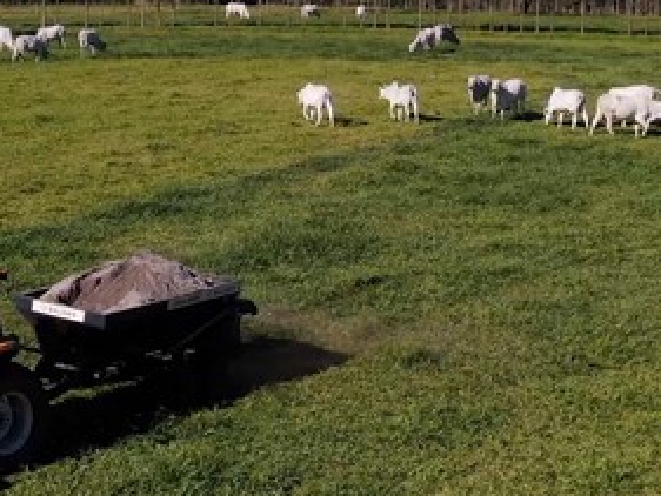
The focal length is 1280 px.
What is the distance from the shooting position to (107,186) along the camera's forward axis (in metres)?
23.8

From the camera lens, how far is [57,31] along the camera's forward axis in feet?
183

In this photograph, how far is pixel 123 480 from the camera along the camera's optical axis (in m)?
10.7

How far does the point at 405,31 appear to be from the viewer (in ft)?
229

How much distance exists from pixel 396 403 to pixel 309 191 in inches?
445

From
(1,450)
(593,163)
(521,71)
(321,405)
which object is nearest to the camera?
(1,450)

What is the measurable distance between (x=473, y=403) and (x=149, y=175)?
44.1 feet

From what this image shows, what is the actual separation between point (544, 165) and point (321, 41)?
35.3 metres

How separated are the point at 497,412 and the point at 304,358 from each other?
2.57m

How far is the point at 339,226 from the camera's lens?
20723 millimetres

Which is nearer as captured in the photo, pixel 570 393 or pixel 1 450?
pixel 1 450

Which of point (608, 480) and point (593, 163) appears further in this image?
point (593, 163)

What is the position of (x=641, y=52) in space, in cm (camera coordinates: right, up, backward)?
(1358, 860, -5750)

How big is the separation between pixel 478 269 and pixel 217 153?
10.9 metres

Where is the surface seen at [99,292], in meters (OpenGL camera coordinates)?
(-2.34, -0.46, -12.90)

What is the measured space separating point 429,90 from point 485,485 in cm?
3116

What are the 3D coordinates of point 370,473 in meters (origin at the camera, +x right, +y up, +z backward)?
(0.33, -1.92, -11.09)

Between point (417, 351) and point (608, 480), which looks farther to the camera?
point (417, 351)

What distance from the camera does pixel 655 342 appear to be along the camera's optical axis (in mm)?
15027

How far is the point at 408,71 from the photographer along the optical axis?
1848 inches

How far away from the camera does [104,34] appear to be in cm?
6348

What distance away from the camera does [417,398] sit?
13.0 metres

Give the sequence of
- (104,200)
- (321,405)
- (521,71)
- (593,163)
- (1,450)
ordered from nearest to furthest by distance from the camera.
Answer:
(1,450) → (321,405) → (104,200) → (593,163) → (521,71)
